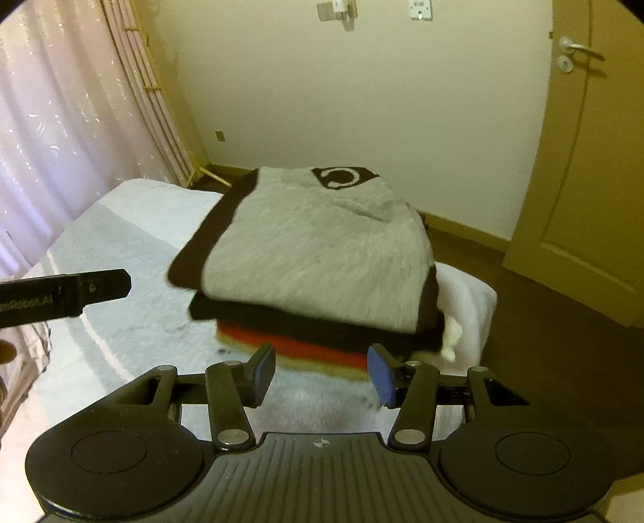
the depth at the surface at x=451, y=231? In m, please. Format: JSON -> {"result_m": 1.35}
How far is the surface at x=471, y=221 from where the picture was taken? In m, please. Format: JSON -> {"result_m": 1.26}
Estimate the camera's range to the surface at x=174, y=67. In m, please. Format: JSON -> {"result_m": 1.51}
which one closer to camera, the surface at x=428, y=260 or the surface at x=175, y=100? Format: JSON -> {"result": "surface at x=428, y=260"}
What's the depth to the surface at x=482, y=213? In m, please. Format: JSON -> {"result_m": 1.18}
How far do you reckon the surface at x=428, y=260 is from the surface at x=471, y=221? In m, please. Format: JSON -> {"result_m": 1.19}
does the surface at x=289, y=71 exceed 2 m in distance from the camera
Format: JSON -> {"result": false}
